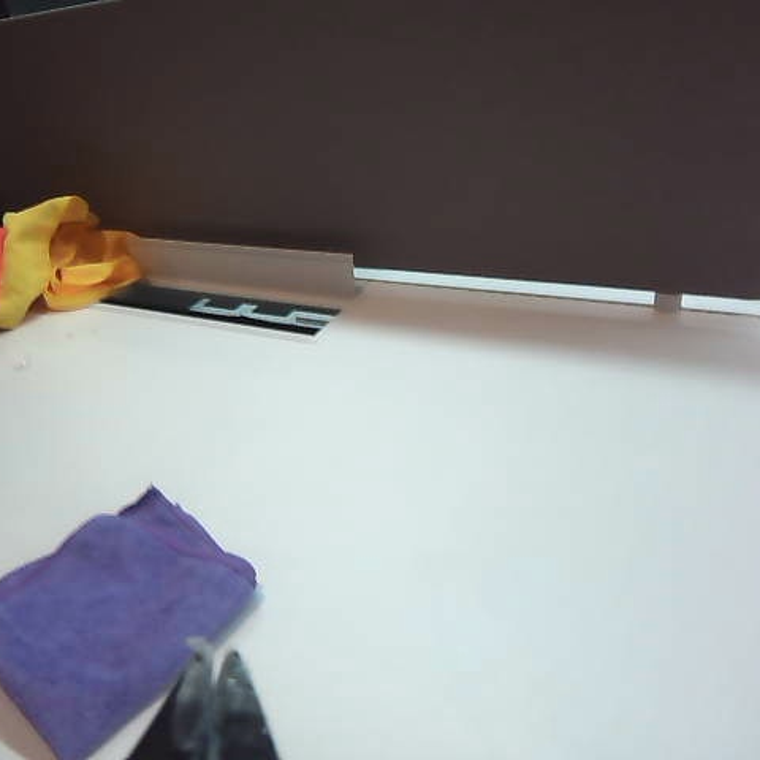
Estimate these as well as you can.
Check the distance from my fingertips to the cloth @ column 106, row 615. approx. 412 millimetres
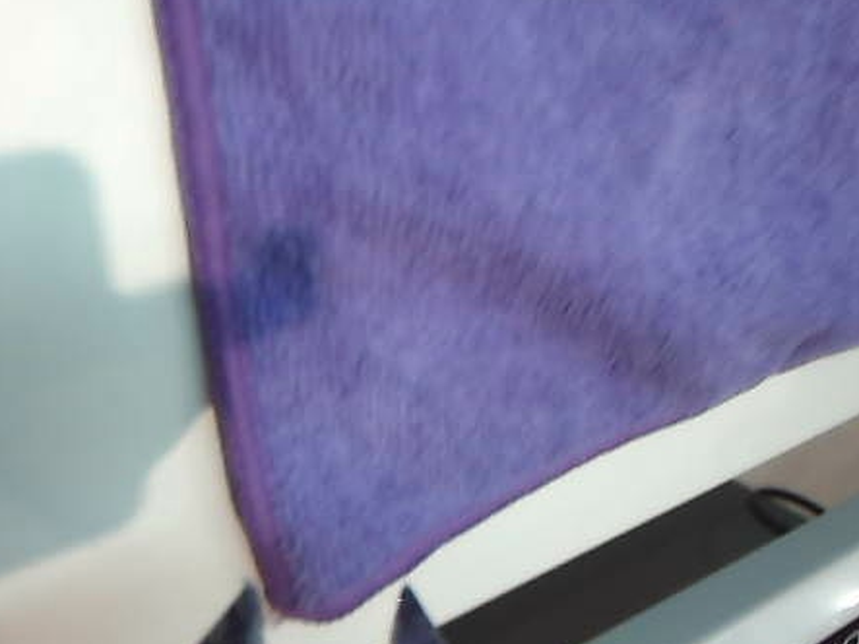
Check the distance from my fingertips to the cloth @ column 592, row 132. approx. 104 millimetres
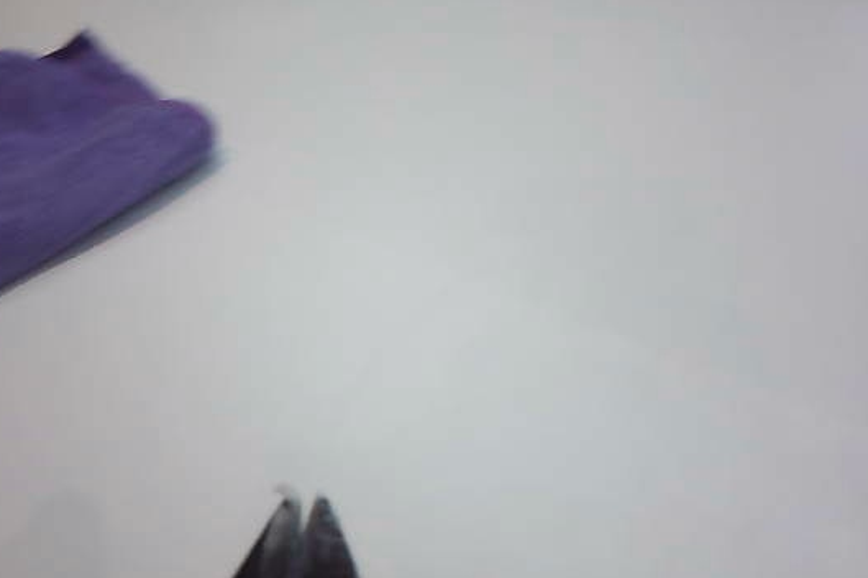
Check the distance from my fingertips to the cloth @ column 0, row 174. approx. 308 millimetres
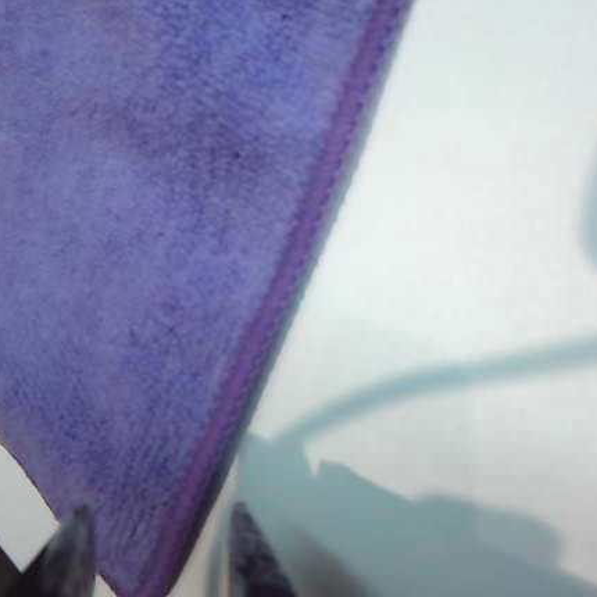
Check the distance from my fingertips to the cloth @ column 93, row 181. approx. 81 millimetres
